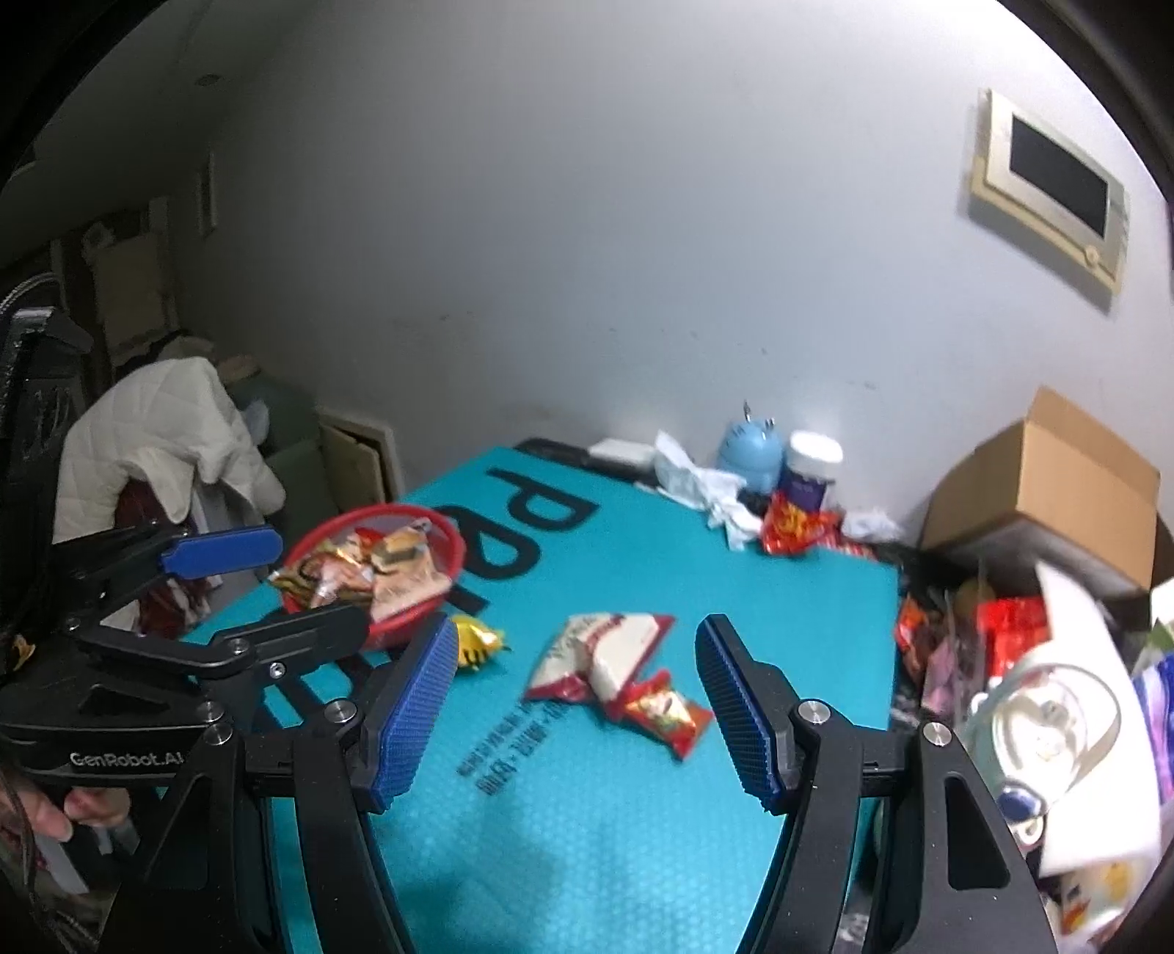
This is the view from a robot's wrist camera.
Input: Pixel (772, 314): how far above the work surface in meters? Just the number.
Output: 0.23
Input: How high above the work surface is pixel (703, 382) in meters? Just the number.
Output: 0.12
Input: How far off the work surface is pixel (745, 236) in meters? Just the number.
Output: 0.32
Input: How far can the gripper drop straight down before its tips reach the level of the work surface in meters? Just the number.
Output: 0.20
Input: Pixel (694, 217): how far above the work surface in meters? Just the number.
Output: 0.34
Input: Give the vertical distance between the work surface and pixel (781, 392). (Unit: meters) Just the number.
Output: 0.13
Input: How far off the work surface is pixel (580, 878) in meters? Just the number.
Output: 0.00
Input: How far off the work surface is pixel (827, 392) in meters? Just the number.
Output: 0.15
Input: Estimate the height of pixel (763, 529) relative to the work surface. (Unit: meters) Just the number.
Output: 0.02
